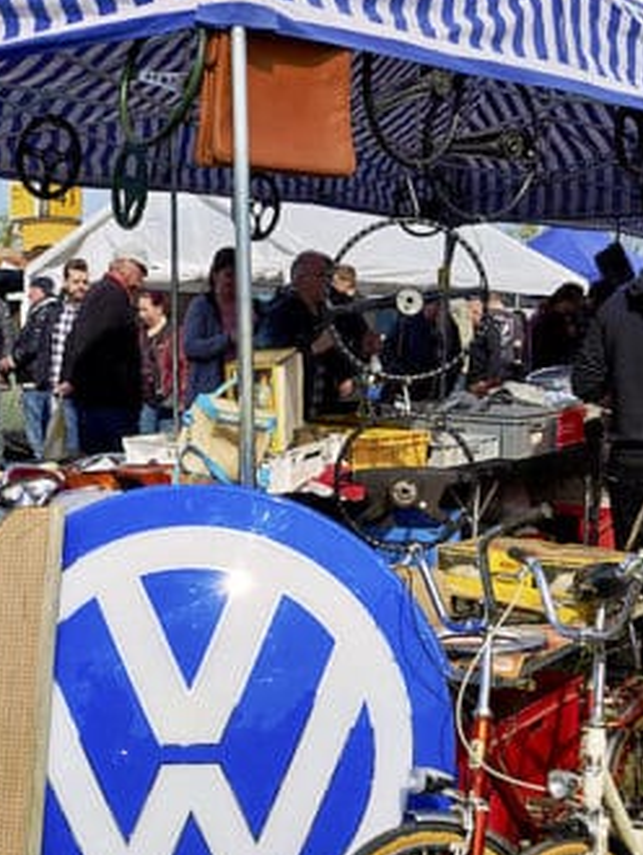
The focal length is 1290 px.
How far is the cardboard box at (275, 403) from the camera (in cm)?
416.8
